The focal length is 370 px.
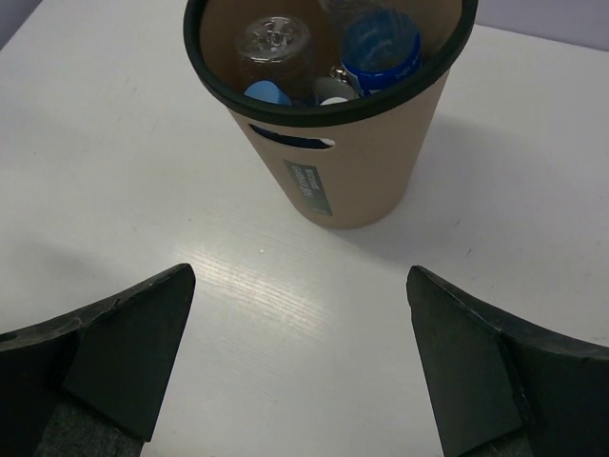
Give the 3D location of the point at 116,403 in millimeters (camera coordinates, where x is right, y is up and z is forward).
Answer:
(-50, -45, 93)

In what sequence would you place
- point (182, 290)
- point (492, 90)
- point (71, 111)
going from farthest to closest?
point (71, 111) → point (492, 90) → point (182, 290)

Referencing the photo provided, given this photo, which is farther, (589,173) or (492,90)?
(492,90)

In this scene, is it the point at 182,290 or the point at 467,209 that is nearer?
the point at 182,290

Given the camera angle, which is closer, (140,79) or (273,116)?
(273,116)

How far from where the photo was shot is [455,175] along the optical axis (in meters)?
0.455

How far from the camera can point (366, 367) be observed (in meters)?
0.396

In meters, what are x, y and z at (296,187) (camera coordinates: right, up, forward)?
(-0.015, 0.035, 0.340)

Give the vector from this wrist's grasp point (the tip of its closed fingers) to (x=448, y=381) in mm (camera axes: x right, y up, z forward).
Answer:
(44, -25, -45)

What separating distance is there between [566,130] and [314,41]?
330 mm

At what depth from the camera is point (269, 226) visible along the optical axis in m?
0.467

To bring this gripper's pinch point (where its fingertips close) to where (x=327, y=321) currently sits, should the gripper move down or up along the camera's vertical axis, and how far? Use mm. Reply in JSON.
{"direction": "down", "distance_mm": 88}

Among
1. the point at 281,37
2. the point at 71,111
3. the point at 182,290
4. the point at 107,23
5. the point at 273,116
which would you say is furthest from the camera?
the point at 107,23

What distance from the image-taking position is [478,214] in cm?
43.5

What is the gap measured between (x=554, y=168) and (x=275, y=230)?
0.343 m

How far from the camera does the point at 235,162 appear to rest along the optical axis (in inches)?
19.91

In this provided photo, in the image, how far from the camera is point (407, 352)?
396 mm

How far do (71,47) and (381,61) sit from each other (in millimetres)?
584

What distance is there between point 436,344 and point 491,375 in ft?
0.117

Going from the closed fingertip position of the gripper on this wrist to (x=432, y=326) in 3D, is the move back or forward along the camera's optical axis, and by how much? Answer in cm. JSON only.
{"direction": "back", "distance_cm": 3.2}

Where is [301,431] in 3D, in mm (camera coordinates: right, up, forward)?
(-12, -213, 384)

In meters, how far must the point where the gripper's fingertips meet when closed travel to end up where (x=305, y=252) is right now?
0.300

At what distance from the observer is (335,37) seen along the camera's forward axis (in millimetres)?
366

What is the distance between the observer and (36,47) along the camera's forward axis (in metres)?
0.638

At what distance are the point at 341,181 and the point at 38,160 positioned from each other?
50.4cm

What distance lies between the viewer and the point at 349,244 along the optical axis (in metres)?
0.445

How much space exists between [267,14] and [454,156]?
27.6cm
